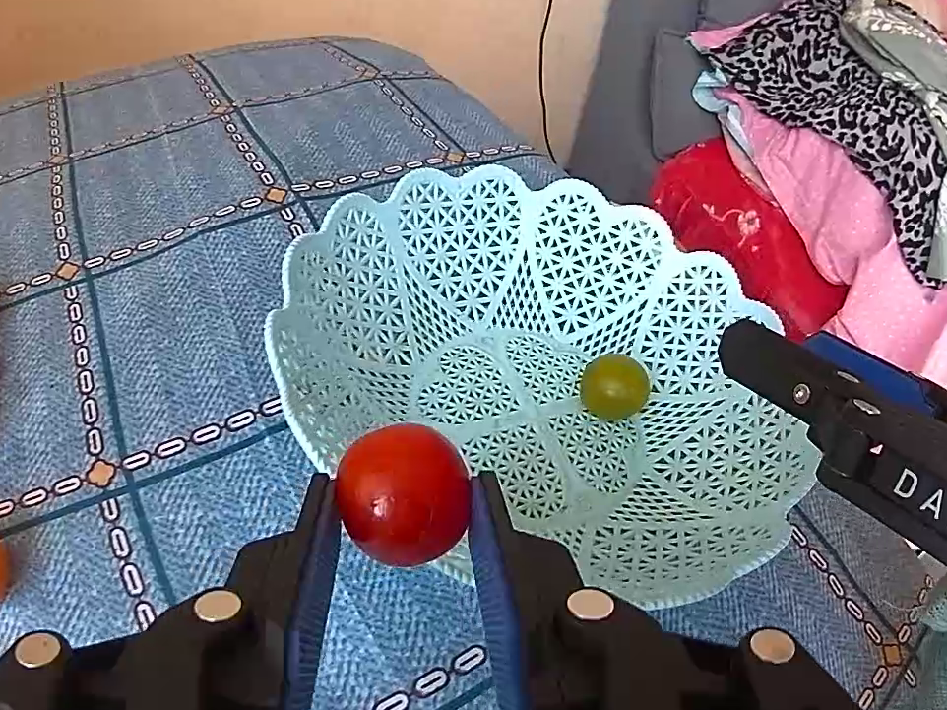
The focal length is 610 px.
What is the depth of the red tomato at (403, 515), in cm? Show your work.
Physical size ≈ 2.8 cm
Edges: (403, 424), (403, 566)
Size in the image = 566 − 424 = 142 px
Depth = focal length × physical size ÷ size in the image = 610 × 2.8 ÷ 142 = 12.0 cm
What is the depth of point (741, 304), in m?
0.25
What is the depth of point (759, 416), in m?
0.22
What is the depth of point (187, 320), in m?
0.28
